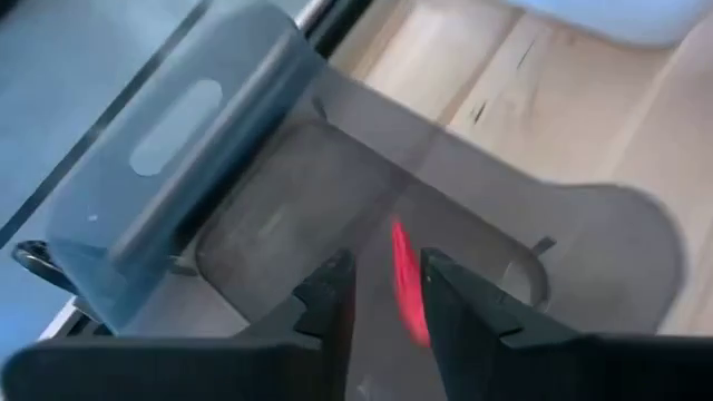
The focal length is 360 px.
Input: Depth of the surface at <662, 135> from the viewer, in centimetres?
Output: ~18.6 cm
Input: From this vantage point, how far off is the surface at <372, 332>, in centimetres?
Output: ~18.3 cm
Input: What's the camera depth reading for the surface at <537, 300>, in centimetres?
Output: ~17.3 cm
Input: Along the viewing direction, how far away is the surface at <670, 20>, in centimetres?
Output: ~18.3 cm
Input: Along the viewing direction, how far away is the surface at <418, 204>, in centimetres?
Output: ~20.0 cm
